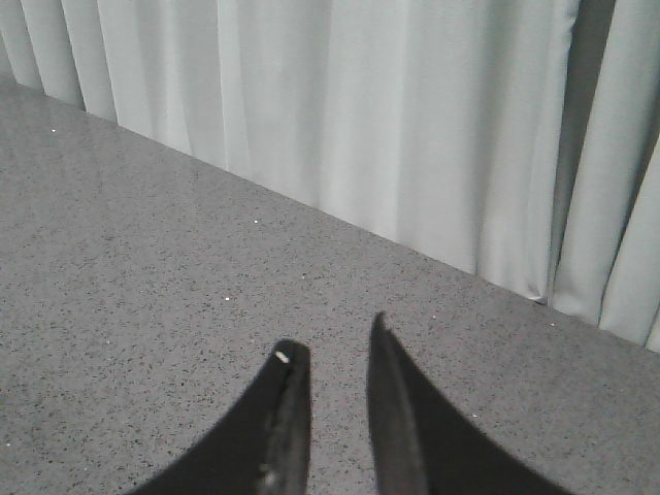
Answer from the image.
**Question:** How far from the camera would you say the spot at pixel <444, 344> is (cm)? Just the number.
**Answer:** 54.7

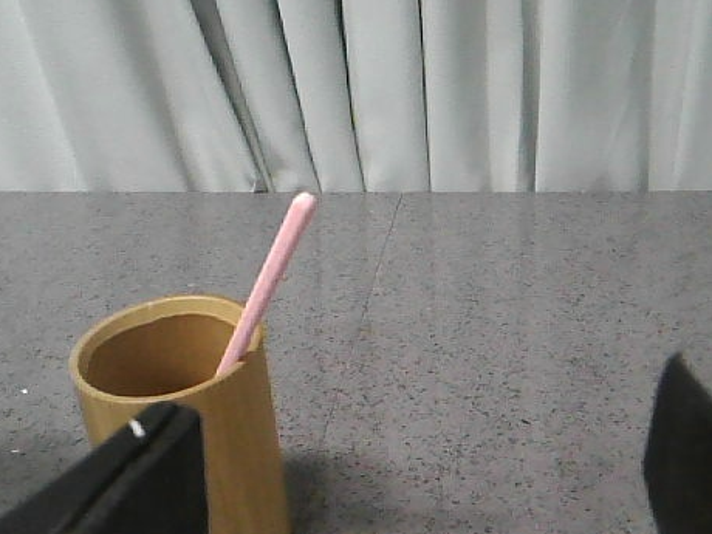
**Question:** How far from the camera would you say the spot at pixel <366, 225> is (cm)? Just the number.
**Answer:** 73.8

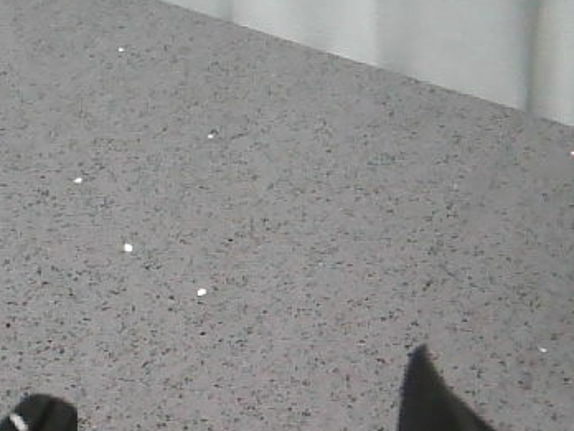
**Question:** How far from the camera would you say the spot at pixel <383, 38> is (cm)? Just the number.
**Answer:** 61.6

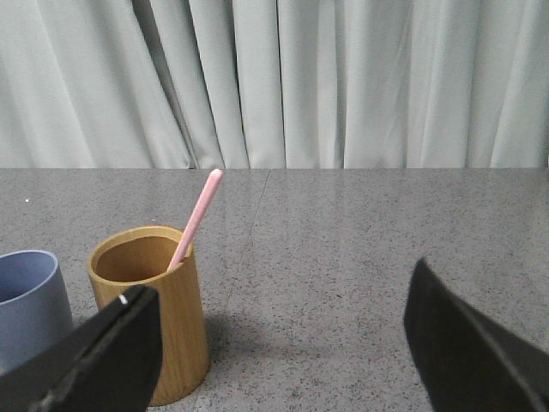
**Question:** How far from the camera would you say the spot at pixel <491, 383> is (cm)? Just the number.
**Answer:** 7.4

